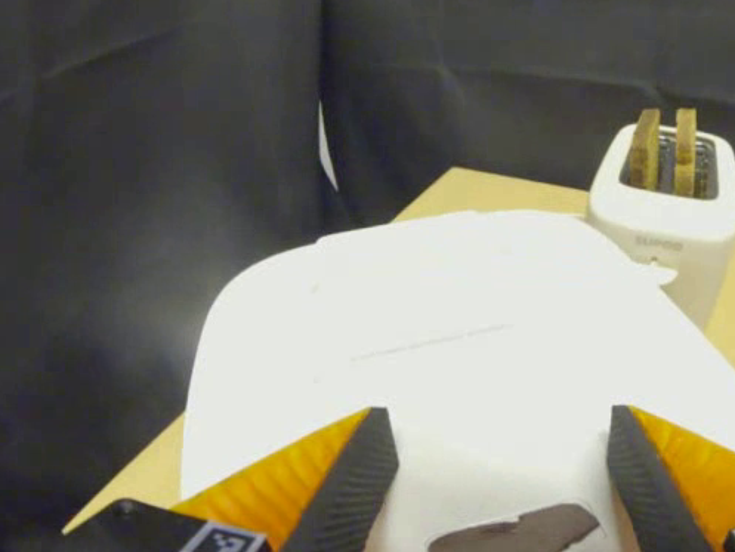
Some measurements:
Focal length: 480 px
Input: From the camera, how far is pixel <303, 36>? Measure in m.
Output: Roughly 0.757 meters
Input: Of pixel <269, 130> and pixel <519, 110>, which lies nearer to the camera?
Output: Pixel <519, 110>
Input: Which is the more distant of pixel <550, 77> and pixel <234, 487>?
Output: Pixel <550, 77>
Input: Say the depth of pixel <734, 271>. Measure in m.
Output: Roughly 0.465 meters
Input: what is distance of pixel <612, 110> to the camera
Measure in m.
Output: Roughly 0.555 meters
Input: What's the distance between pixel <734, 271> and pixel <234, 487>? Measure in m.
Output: Roughly 0.611 meters
